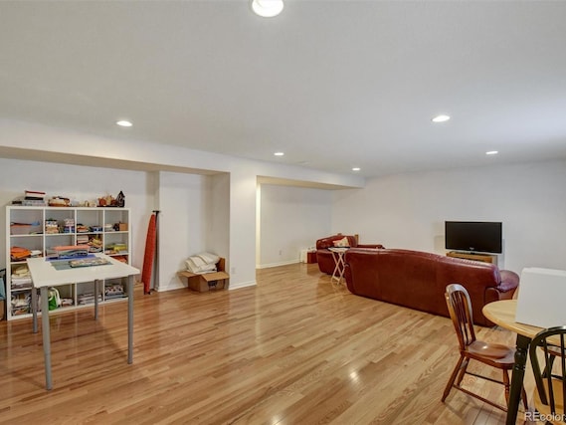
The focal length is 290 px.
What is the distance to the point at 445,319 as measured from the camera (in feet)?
12.4

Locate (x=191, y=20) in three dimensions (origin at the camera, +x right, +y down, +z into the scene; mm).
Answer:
(-474, -989, 1478)

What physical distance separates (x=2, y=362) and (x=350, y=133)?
4.18m

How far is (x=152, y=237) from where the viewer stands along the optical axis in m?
4.64

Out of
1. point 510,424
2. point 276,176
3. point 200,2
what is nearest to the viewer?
point 200,2

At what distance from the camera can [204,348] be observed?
284cm

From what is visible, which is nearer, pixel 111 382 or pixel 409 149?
pixel 111 382

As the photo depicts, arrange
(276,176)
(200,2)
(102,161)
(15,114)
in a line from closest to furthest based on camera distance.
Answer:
(200,2), (15,114), (102,161), (276,176)

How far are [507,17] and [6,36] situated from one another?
106 inches

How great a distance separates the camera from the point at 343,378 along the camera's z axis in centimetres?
241

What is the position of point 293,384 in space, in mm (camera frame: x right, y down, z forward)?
(82, 1365, 2310)

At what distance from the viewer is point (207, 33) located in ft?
5.22

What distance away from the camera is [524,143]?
4.23m

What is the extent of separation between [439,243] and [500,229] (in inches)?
48.8

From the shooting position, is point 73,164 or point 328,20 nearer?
point 328,20

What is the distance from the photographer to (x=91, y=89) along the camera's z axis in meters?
2.25

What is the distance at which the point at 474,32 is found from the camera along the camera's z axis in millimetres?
1617

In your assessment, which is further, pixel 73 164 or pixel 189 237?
pixel 189 237

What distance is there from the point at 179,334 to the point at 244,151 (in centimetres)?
274

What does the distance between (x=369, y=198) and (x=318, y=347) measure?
5.62 m

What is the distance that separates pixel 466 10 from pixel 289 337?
9.86ft

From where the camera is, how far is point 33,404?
1.96 meters

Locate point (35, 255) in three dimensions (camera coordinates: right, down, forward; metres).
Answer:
(-3.21, 0.55, 3.62)
